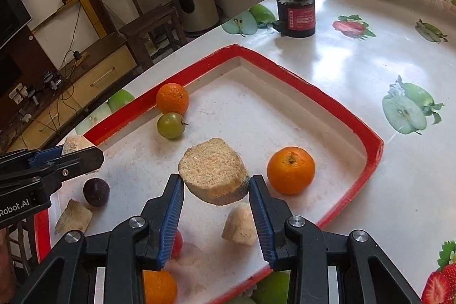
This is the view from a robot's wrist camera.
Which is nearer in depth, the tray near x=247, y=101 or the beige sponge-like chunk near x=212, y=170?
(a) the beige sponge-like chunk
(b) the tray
(a) the beige sponge-like chunk
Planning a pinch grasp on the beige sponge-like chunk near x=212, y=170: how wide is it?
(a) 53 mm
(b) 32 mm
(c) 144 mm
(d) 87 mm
(b) 32 mm
